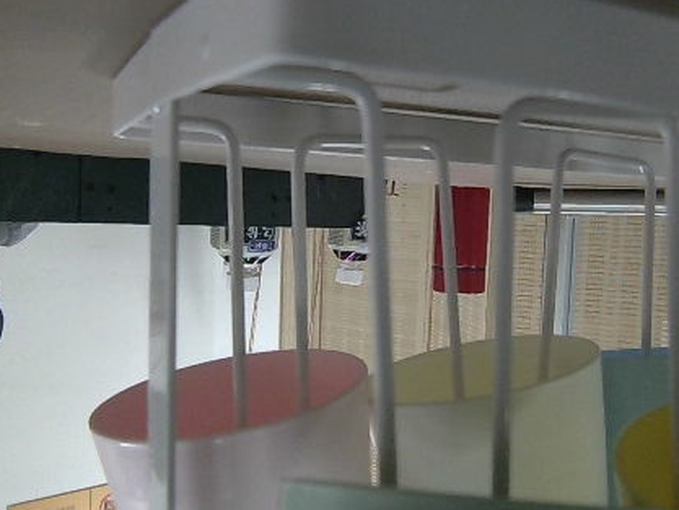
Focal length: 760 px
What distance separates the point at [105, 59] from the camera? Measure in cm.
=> 17.2 cm
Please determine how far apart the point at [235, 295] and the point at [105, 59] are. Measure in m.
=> 0.061 m
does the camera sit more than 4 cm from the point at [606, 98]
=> yep
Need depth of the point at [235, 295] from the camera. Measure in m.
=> 0.186 m
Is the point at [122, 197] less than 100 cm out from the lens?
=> yep
